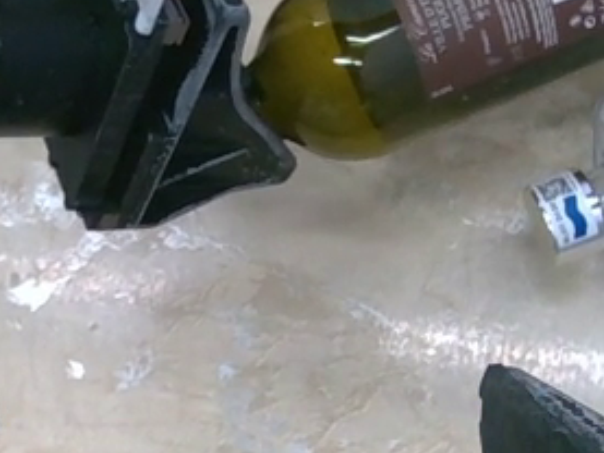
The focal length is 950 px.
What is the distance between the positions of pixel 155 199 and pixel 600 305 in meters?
0.21

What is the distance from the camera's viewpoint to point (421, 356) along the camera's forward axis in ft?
1.42

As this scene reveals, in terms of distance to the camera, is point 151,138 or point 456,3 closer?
point 151,138

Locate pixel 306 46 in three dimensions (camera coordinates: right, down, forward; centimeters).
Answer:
(0.1, -6.5, 35.1)

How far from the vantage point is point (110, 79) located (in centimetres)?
28.5

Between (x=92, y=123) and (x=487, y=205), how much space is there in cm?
21.3

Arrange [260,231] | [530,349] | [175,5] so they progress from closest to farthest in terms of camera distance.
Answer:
[175,5]
[530,349]
[260,231]

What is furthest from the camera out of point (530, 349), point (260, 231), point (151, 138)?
point (260, 231)

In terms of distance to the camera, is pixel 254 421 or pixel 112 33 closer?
pixel 112 33

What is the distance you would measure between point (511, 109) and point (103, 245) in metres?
0.21

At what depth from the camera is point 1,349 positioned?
473 mm

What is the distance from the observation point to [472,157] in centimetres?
45.2

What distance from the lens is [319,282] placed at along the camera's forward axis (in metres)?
0.45

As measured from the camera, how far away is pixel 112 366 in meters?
0.46

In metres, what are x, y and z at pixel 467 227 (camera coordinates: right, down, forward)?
(0.076, 0.001, 0.444)

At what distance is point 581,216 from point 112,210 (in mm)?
176

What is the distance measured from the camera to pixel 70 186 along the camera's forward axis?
317mm

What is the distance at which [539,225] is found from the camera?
17.25 inches

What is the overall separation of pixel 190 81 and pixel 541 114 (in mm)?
216

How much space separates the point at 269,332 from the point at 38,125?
0.19m

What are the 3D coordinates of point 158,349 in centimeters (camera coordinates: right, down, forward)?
(-7.1, 6.0, 45.7)

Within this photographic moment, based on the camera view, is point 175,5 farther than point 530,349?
No

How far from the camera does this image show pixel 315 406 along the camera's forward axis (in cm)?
43.5
